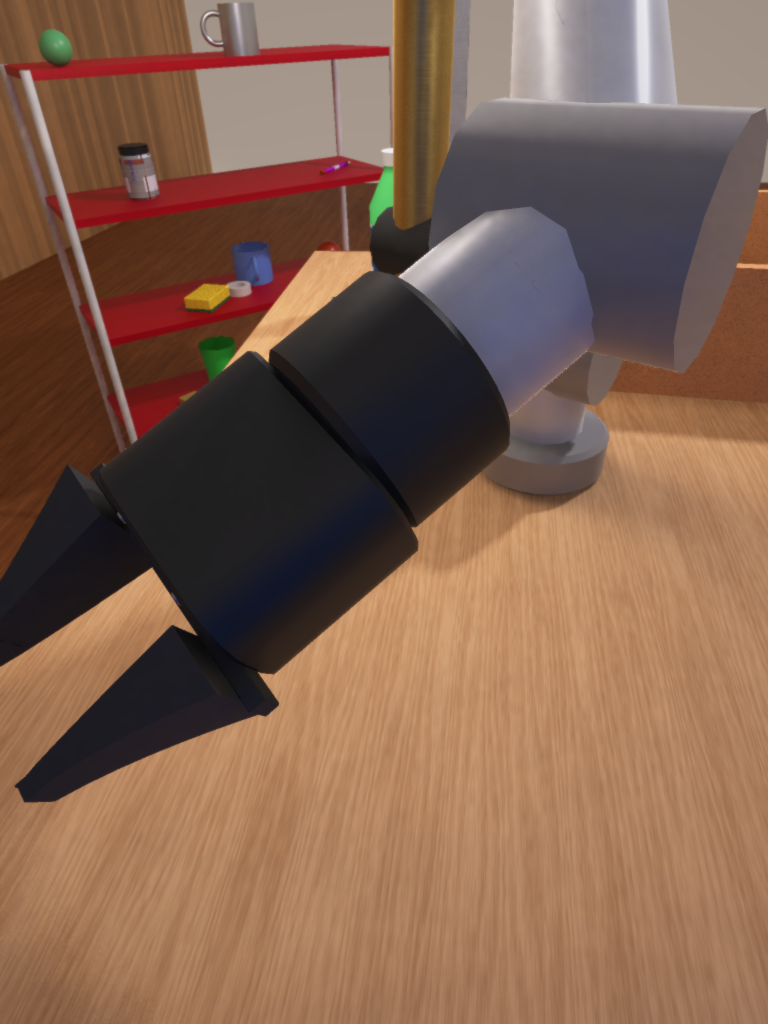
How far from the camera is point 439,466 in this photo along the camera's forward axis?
0.195 metres

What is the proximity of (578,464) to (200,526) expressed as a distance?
36.1 cm

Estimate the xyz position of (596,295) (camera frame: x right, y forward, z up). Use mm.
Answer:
(64, 201, 65)

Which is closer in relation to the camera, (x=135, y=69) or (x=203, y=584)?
(x=203, y=584)

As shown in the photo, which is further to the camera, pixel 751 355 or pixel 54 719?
pixel 751 355

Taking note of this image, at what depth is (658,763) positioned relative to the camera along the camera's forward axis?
32.7 cm

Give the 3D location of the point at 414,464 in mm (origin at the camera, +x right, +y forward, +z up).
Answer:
(9, 190, 14)

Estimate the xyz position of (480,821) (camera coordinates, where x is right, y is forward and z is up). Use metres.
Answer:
(0.044, 0.307, -0.143)

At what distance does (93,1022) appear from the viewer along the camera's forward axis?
0.250 metres

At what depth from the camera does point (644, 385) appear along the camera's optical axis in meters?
0.629

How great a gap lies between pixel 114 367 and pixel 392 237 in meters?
1.056

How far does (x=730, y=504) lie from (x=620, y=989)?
346mm

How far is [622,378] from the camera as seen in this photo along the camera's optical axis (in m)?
0.630

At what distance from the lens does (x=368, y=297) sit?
0.637 ft

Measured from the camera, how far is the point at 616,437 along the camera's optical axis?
22.52 inches

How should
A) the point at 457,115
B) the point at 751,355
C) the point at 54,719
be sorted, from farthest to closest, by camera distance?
the point at 457,115 → the point at 751,355 → the point at 54,719

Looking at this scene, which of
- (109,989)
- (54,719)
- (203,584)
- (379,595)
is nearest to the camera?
(203,584)

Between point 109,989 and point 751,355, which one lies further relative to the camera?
point 751,355

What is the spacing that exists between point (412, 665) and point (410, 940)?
0.462 ft

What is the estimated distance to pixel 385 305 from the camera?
19.0cm

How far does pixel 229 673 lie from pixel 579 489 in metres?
0.374

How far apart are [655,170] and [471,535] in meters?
0.309

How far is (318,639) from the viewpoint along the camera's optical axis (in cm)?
39.8
